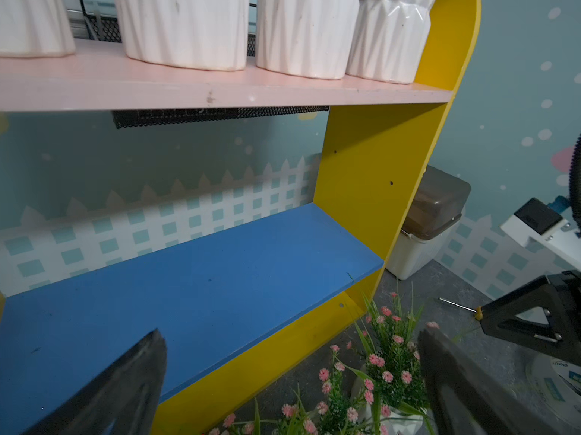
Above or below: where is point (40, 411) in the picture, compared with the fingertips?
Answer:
below
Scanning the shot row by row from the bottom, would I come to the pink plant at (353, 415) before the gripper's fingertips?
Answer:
yes
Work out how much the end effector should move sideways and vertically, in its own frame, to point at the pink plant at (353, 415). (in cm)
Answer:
right by 5.8 cm / down by 17.9 cm
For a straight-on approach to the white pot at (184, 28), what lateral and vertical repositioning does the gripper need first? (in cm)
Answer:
left by 6.7 cm / up by 11.0 cm
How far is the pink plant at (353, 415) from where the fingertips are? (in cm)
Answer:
19.8 cm
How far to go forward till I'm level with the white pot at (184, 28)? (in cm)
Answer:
12.5 cm
